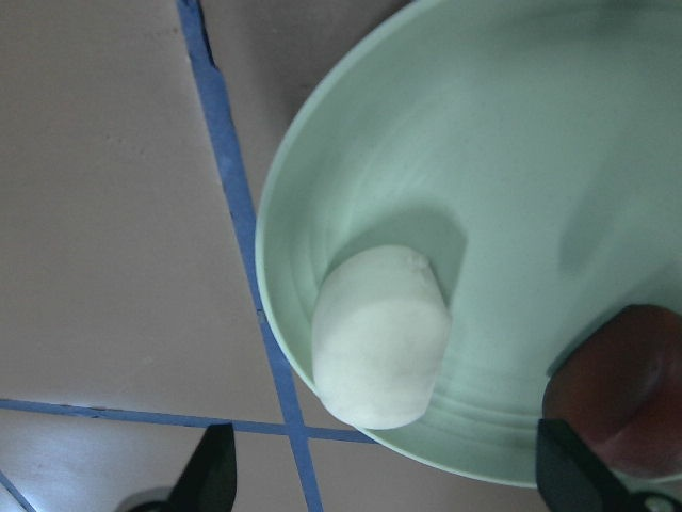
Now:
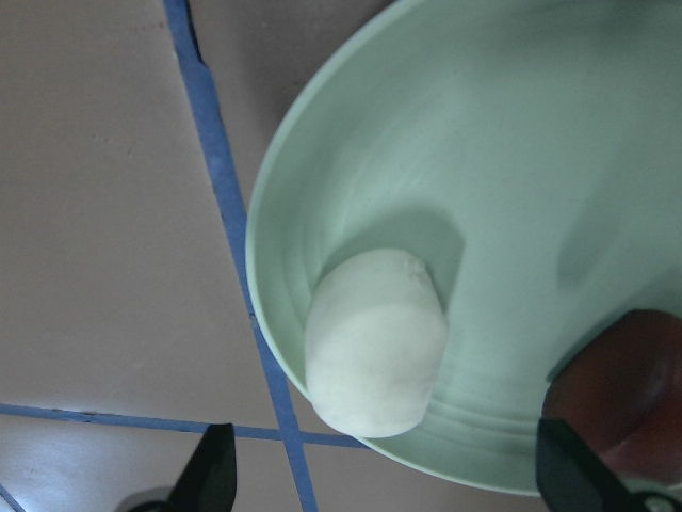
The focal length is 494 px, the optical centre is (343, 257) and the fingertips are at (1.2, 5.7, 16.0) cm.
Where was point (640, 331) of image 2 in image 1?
[638, 325]
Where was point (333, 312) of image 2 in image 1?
[339, 306]
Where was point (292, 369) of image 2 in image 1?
[299, 363]
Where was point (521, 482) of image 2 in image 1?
[521, 475]
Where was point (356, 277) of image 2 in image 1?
[361, 273]
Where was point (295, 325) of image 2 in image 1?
[302, 321]
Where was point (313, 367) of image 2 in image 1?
[320, 360]
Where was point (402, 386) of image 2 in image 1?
[406, 378]
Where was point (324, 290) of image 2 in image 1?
[330, 286]
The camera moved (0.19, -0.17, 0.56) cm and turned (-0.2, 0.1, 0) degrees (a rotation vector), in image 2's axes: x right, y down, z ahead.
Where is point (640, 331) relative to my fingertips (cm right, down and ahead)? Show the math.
In image 1: (638, 325)
Lens distortion: small
Without the rotation = (638, 325) rotated by (0.2, -0.1, 0) degrees = (637, 323)
Shift in y = 323 - 331 = -8 px, too small to triangulate
Depth by eye ≈ 16.2 cm
Right of the camera = (x - centre x) * depth / focal length = (640 - 343) * 16.2 / 494 = 9.7 cm
Down from the camera = (y - centre y) * depth / focal length = (331 - 257) * 16.2 / 494 = 2.4 cm
From the fingertips = (right, down, depth) - fingertips = (9.7, 2.4, 16.2) - (1.2, 5.7, 16.0) = (8.5, -3.3, 0.2) cm
Is that point where the fingertips would close? no
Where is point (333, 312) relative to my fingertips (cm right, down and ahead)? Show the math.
In image 1: (339, 306)
Lens distortion: small
Without the rotation = (339, 306) rotated by (0.2, -0.1, 0) degrees = (338, 304)
Shift in y = 304 - 312 = -8 px, too small to triangulate
Depth by eye ≈ 15.9 cm
Right of the camera = (x - centre x) * depth / focal length = (333 - 343) * 15.9 / 494 = -0.3 cm
Down from the camera = (y - centre y) * depth / focal length = (312 - 257) * 15.9 / 494 = 1.8 cm
From the fingertips = (right, down, depth) - fingertips = (-0.3, 1.8, 15.9) - (1.2, 5.7, 16.0) = (-1.5, -3.9, -0.1) cm
Is that point where the fingertips would close? no
